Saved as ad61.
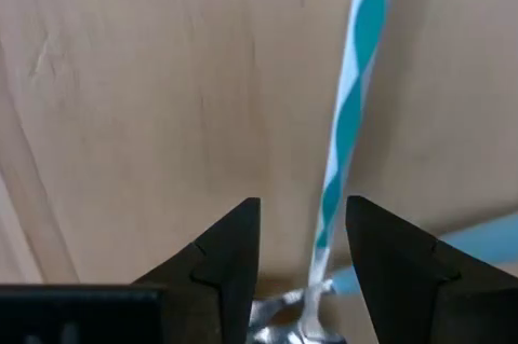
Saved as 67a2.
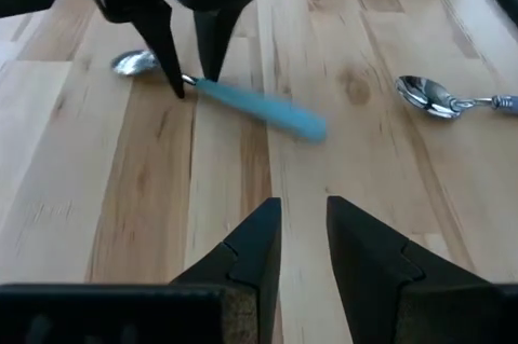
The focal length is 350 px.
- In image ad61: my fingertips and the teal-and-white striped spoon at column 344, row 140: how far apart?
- About 26 millimetres.
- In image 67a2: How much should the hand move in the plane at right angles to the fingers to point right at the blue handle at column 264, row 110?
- Left: 18 millimetres, then up: 5 millimetres.
